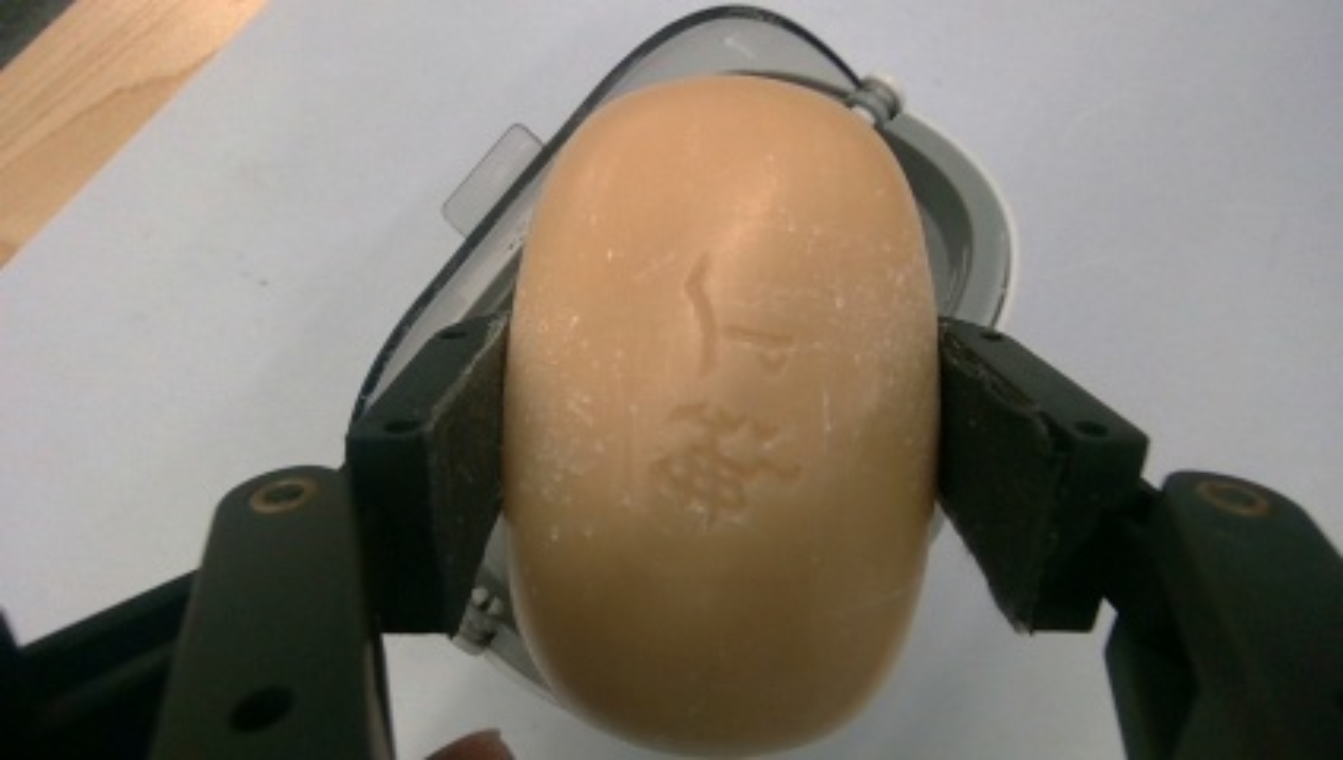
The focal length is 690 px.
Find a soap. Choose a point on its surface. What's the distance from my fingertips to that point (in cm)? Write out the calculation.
Where the fingertips would meet: at (702, 350), depth: about 10.8 cm
Soap: at (720, 378), depth: about 7.6 cm
Forward = object depth - fingertip depth = 7.6 - 10.8 = -3.2 cm
Right of the fingertips: about 0.1 cm
Down from the fingertips: about 0.4 cm
Distance = sqrt(forward^2 + right^2 + down^2) = sqrt((-3.2)^2 + 0.1^2 + 0.4^2) = 3.2 cm
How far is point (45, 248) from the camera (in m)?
0.177
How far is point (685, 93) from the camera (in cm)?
8.8
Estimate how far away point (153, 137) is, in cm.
18.1
